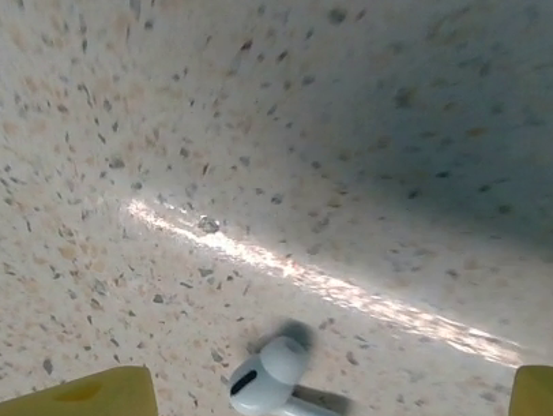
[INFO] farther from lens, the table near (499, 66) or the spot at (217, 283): The spot at (217, 283)
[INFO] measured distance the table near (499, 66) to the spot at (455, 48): 0.010m
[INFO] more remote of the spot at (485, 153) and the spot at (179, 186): The spot at (179, 186)
